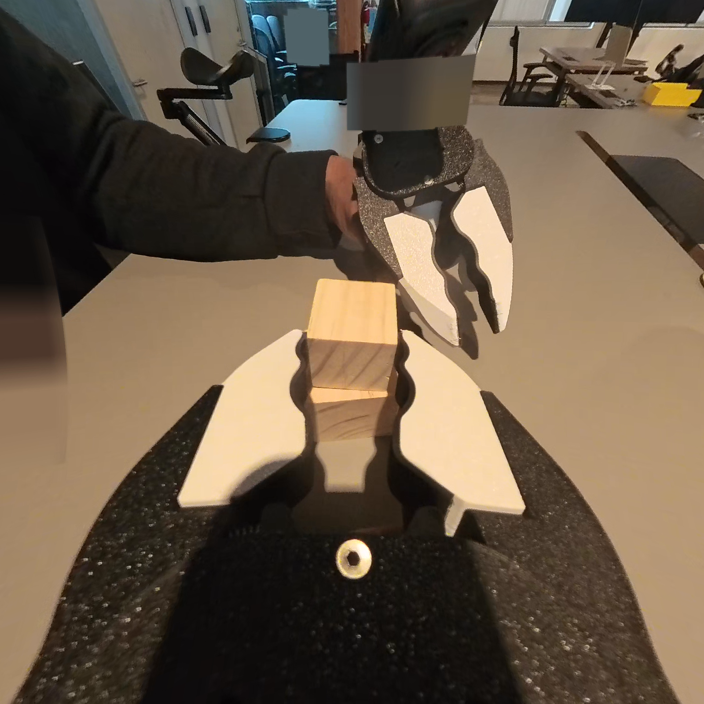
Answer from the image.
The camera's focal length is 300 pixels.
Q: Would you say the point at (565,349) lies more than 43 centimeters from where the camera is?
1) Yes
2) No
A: 2
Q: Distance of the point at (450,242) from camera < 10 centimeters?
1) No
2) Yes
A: 1
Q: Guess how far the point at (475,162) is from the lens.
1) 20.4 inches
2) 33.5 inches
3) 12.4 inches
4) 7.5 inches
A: 4
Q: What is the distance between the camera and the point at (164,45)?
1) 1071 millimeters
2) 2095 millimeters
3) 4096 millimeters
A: 2
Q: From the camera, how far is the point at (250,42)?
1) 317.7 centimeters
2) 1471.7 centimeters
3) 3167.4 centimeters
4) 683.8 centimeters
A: 1
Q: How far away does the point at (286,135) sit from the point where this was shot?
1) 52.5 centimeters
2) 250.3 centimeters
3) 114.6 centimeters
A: 1
